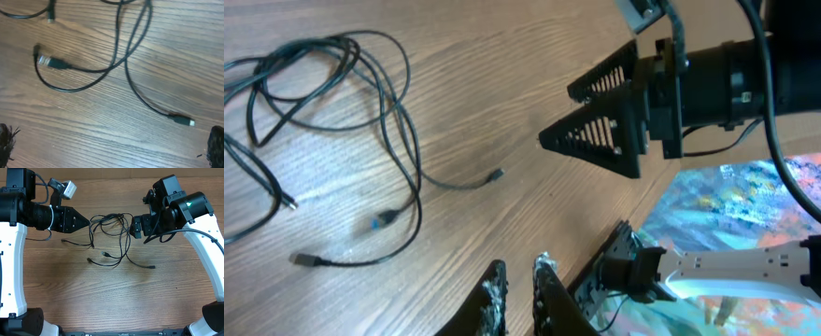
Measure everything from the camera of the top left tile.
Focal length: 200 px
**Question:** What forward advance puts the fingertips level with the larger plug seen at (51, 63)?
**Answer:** 0.265 m

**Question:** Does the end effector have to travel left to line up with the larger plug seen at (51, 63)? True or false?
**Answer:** true

